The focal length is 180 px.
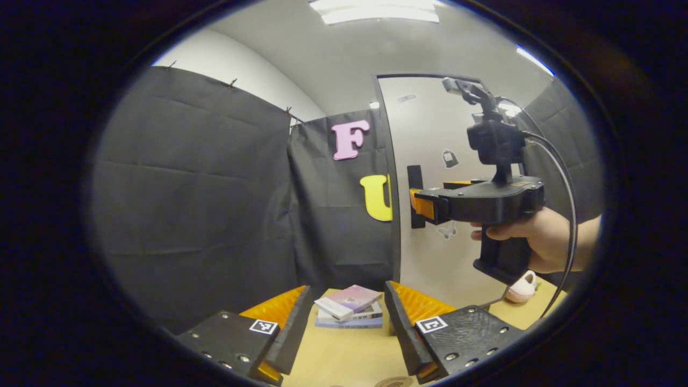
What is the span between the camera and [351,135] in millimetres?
1326

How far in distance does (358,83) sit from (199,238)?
2950 mm

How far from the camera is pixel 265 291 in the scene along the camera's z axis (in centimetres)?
93.3

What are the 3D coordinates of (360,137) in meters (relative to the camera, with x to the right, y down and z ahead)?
(0.135, -0.535, 1.296)

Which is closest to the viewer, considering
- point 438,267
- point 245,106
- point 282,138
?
point 438,267

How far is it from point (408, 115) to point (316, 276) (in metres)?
1.284

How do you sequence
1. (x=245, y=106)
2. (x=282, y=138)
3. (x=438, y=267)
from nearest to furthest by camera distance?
(x=438, y=267) → (x=245, y=106) → (x=282, y=138)

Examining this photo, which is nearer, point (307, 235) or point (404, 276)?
point (404, 276)

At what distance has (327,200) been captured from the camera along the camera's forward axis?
125.4 centimetres

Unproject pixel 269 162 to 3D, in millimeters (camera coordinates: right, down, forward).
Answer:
(-563, -295, 1191)

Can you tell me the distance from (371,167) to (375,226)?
1.594 feet

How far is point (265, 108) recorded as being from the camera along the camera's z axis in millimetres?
1179

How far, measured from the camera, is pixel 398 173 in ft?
1.361

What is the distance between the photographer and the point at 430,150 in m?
0.393

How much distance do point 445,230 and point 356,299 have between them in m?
0.552

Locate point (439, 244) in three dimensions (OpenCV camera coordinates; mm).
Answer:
(243, 135, 370)

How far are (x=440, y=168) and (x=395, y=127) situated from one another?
0.175 metres

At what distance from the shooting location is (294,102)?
2117 millimetres

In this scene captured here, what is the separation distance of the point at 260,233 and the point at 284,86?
2.265m

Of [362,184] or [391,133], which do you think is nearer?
[391,133]

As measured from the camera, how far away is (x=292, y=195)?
1298mm

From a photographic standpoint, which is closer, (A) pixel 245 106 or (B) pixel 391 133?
(B) pixel 391 133

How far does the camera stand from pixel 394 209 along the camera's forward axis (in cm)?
41.1
